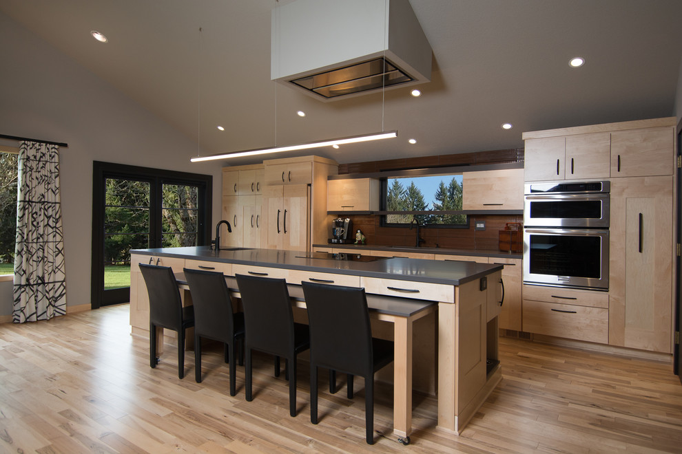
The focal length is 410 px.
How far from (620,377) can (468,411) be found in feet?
5.35

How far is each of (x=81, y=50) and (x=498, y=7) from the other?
15.6ft

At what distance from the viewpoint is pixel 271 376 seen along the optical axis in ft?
10.5

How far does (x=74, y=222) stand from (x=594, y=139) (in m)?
5.97

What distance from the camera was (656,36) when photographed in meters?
3.08

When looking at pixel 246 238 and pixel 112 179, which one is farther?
pixel 246 238

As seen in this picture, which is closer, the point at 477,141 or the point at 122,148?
the point at 477,141

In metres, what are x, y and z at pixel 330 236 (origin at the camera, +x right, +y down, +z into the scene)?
(-0.16, 0.15, 6.18)

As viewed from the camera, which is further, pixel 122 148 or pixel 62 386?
pixel 122 148

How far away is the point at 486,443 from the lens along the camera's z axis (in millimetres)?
2238

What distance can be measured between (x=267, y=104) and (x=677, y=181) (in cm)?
419

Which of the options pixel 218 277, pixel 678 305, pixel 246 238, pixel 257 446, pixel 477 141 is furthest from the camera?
pixel 246 238

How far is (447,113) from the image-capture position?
14.7 feet

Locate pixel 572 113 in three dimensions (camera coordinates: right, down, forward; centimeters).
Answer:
(225, -110, 403)

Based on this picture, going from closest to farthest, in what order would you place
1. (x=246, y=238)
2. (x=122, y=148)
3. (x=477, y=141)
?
(x=477, y=141) < (x=122, y=148) < (x=246, y=238)

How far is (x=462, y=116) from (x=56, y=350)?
4.59 meters

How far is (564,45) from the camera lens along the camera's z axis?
330 centimetres

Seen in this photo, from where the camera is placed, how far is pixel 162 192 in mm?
6266

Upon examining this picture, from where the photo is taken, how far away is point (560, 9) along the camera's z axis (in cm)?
303

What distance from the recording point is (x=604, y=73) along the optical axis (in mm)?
3494

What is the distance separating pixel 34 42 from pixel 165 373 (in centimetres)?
435

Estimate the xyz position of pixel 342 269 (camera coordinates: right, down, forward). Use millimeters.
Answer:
(12, 292, 2854)

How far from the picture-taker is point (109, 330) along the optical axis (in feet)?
14.6
